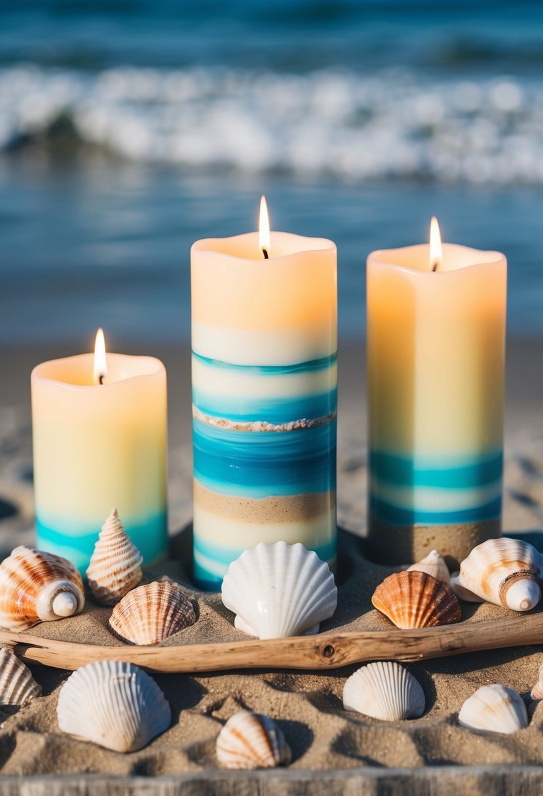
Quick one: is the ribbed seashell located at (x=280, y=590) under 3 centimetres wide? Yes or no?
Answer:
no
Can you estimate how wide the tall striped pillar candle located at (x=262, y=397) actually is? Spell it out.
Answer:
seven centimetres
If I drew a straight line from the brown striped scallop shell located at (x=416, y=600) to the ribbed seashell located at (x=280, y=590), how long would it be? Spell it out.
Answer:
seven centimetres
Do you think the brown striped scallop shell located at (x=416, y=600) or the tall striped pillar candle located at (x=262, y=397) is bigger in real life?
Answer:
the tall striped pillar candle
